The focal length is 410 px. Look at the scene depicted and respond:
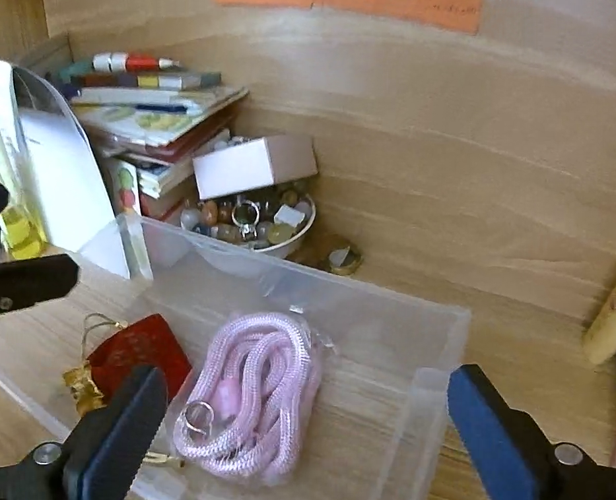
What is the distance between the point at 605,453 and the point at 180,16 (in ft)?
1.623

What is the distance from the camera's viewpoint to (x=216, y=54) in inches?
12.63

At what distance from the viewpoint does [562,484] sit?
5.9 cm

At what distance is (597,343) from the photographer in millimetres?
265

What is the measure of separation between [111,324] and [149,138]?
15.1 cm

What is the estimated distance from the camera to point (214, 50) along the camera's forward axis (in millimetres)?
319

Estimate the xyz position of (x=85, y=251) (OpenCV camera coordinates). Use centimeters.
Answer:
(-15.8, 0.0, 26.1)

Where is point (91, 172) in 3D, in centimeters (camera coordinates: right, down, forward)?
(-16.5, -6.0, 27.8)

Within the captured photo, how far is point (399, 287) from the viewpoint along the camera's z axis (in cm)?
34.7

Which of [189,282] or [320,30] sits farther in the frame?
[189,282]

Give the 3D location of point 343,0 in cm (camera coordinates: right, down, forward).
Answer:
(2.6, -17.9, 25.3)

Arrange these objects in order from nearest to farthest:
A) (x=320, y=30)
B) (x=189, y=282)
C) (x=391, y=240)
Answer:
(x=320, y=30) < (x=189, y=282) < (x=391, y=240)

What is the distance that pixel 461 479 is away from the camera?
21.2 centimetres

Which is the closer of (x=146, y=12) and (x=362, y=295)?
(x=362, y=295)

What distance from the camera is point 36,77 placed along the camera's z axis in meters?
0.200

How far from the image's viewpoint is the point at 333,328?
0.265m

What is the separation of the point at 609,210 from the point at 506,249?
0.095 metres

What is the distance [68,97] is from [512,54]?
366mm

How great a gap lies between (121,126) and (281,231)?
14.4cm

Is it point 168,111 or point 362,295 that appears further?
point 168,111

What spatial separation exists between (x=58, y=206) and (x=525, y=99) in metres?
0.400

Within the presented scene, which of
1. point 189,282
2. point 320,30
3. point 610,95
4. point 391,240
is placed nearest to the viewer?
point 610,95

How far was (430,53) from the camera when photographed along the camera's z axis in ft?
0.827
